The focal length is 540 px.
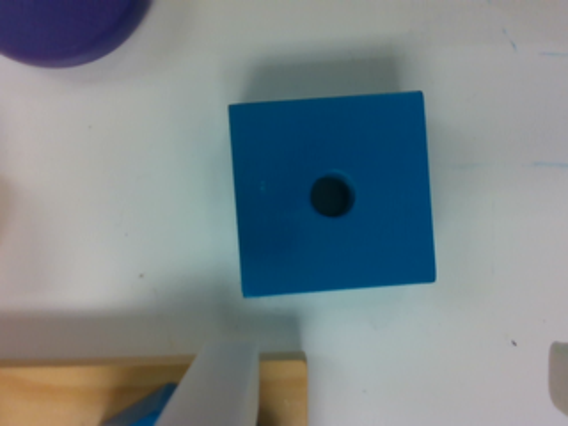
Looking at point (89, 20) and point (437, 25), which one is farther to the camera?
point (437, 25)

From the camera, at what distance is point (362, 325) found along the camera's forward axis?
0.729 feet

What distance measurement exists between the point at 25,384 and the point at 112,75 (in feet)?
0.40

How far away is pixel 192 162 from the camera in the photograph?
22.0 centimetres

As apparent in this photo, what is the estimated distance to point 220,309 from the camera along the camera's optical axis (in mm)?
220

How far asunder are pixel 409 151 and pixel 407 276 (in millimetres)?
44

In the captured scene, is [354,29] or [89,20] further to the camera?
[354,29]

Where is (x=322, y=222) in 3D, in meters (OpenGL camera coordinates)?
(0.013, -0.004, -0.192)

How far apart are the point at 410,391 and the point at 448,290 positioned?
0.144 feet

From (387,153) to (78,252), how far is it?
0.13m

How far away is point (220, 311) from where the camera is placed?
0.22 m

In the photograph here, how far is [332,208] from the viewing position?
0.21 m

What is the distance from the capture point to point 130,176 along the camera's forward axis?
0.22 meters

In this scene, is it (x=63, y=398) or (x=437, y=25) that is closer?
(x=63, y=398)

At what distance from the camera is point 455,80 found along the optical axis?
0.737ft

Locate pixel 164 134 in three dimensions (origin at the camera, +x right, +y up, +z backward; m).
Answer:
(-0.049, 0.031, -0.219)

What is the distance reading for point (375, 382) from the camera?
222 mm

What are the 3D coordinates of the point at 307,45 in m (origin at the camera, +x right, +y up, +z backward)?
(0.009, 0.068, -0.222)

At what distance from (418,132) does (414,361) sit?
0.09m

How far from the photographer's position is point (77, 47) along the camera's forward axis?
20.3 centimetres
